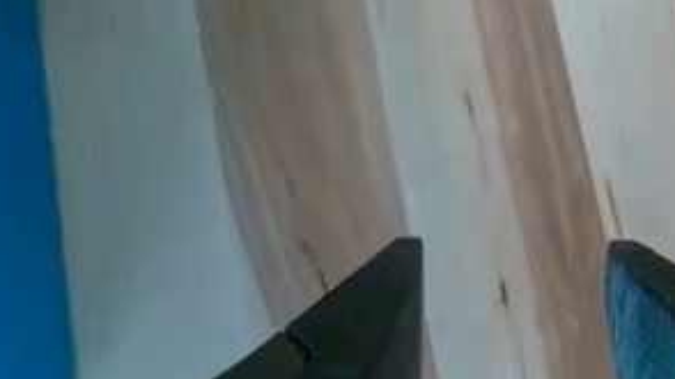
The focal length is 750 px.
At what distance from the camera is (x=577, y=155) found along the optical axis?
16.5 centimetres

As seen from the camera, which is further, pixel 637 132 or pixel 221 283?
pixel 221 283

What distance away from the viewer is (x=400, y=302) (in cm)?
8.3

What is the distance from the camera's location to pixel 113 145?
205 mm

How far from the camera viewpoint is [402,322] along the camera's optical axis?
0.08m

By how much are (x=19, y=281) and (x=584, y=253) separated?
132 mm

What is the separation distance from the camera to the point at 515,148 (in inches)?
6.70

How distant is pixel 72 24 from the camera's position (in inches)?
8.35

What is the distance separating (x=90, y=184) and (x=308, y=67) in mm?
66

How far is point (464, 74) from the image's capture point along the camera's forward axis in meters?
0.17

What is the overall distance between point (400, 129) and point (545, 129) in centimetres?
3.5

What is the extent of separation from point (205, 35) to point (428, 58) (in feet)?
0.20

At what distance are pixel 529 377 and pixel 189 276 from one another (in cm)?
8.7

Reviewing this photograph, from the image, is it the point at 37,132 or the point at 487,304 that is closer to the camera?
the point at 487,304

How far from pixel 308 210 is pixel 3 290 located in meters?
0.07

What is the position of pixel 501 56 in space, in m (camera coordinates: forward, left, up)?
(0.173, -0.039, 0.032)

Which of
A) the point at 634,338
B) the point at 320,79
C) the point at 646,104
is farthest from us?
the point at 320,79

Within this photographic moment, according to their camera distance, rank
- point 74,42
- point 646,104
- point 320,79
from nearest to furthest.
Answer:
point 646,104, point 320,79, point 74,42

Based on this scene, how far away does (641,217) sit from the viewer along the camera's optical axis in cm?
15.9

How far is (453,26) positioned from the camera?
0.18 meters

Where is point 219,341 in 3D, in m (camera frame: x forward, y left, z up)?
(0.191, 0.028, -0.037)

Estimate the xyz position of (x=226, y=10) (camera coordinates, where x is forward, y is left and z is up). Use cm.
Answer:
(19.8, 2.8, 4.7)

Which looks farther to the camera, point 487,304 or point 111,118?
point 111,118
